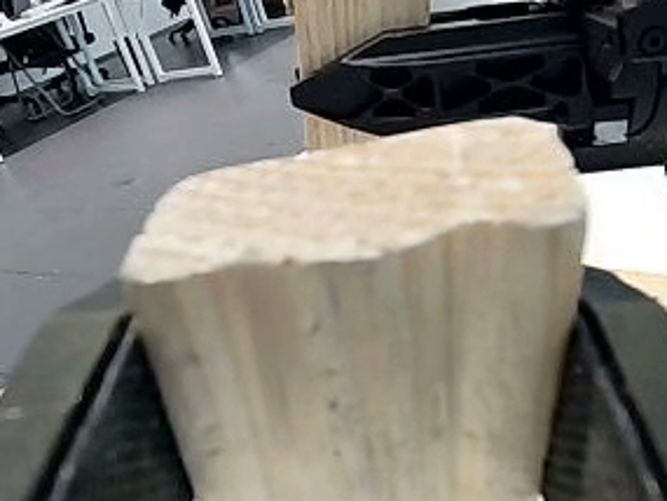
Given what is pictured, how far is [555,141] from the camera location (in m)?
0.082

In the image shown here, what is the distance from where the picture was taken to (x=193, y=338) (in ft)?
0.238

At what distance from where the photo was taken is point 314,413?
0.075 metres

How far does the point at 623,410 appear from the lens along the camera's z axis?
0.061 meters

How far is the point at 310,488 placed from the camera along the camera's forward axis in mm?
81

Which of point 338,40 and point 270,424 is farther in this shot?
point 338,40

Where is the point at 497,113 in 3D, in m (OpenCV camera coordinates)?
(0.045, -0.037, 0.189)

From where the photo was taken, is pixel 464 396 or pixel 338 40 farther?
pixel 338 40

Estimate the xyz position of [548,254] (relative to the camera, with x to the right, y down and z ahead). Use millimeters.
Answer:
(21, 0, 67)

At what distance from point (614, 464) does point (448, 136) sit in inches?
1.76

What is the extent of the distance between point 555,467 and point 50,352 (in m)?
0.054

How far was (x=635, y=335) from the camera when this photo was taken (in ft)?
0.216

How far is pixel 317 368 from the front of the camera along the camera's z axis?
7.3 cm

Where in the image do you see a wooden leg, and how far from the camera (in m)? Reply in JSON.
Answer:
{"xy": [359, 375], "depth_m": 0.073}

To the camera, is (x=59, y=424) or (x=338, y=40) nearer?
(x=59, y=424)

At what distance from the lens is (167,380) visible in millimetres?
75

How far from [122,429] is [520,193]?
0.148ft

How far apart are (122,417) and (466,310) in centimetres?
3.4
